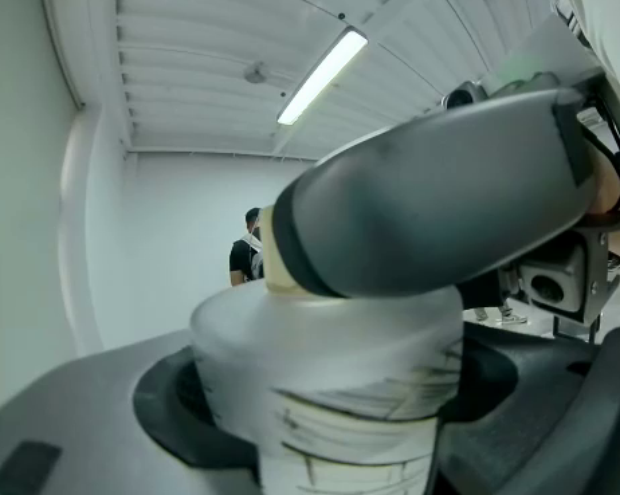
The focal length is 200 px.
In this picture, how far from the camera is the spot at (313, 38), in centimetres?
112.0 cm
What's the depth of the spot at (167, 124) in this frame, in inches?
72.2 in
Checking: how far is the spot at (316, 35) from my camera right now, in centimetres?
109.5 cm
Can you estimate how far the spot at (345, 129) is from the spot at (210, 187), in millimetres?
2072 mm
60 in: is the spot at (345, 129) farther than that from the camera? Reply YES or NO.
YES
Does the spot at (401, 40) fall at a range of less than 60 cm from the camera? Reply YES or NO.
NO
